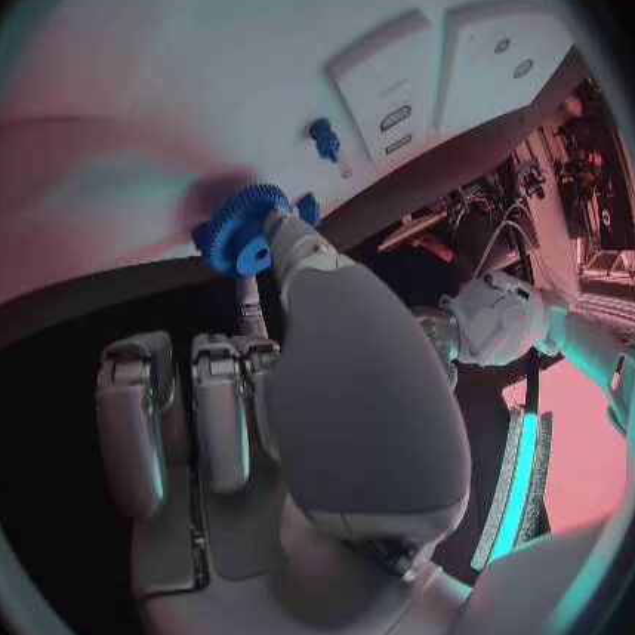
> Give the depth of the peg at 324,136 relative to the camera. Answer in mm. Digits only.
98
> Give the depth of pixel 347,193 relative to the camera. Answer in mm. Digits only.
216
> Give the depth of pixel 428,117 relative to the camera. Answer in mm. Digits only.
113
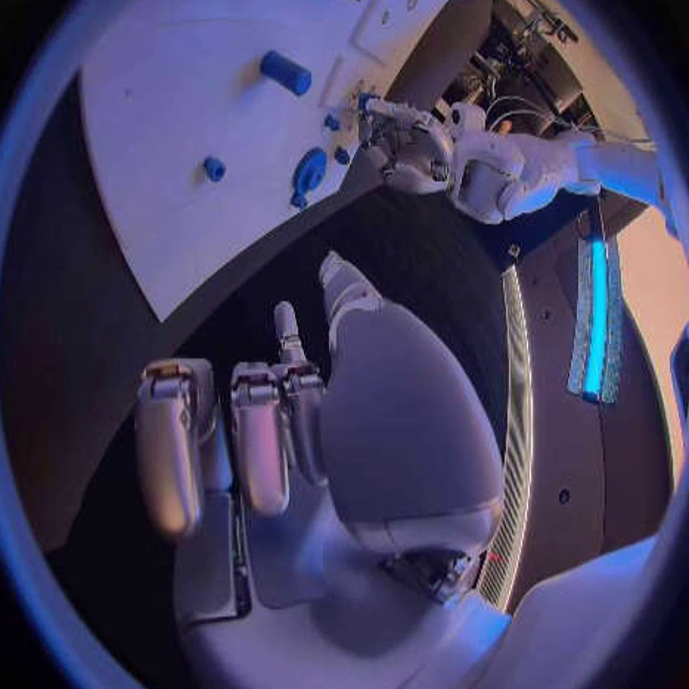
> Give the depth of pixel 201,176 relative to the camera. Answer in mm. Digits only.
107
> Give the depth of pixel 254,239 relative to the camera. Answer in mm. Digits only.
256
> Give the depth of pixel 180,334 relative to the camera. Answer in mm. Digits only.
231
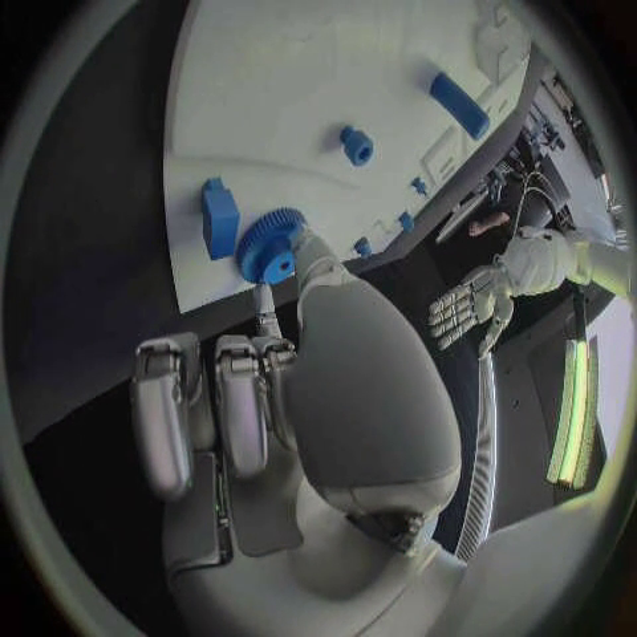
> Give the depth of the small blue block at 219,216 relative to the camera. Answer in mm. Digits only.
60
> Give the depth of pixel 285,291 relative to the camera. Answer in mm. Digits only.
257
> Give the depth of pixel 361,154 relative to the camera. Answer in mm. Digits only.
76
